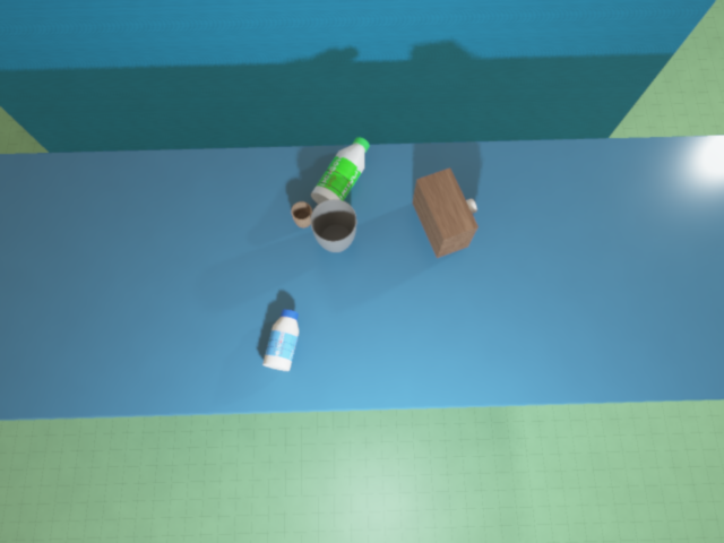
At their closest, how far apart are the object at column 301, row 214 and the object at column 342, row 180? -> 2.1 cm
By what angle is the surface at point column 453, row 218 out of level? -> 0 deg
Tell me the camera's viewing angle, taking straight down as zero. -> 18 deg
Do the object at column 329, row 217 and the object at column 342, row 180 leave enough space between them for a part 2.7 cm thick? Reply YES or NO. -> NO
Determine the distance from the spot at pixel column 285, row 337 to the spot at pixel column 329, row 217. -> 23.8 cm
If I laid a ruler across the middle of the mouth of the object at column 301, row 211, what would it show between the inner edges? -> 3.3 cm
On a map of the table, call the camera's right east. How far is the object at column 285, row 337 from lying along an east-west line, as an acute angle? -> 78 deg
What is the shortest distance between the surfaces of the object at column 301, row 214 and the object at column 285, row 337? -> 16.7 cm
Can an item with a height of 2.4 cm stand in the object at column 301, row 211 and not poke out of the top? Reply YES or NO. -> YES
